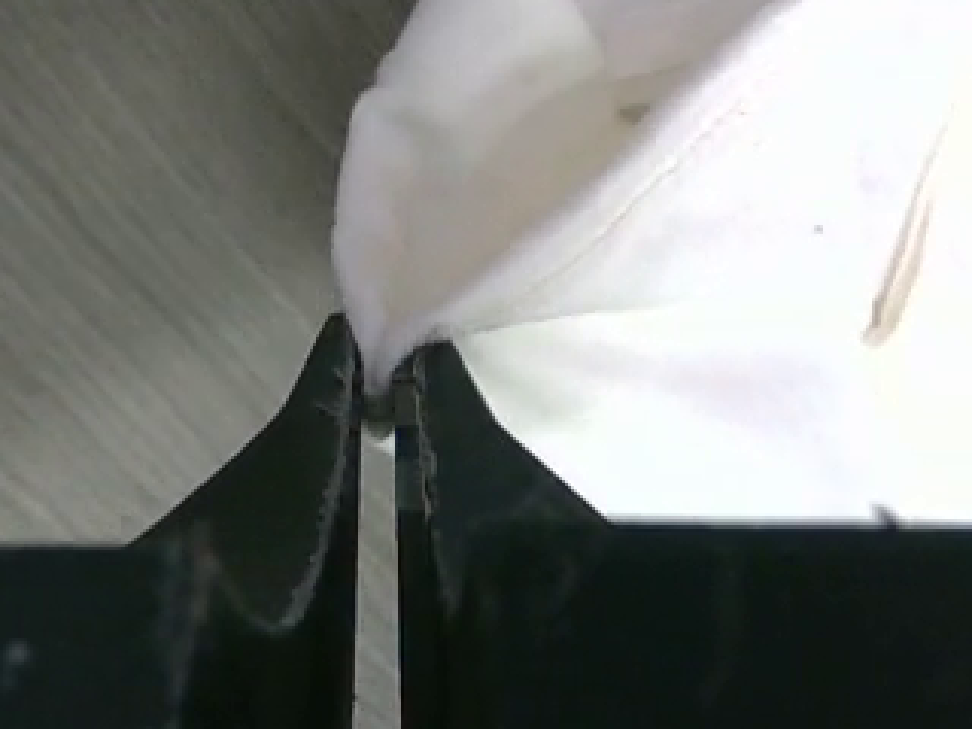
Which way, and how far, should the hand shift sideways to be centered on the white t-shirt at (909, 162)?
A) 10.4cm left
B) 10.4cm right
B) 10.4cm right
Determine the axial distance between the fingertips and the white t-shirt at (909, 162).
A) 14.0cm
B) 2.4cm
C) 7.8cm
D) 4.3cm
C) 7.8cm
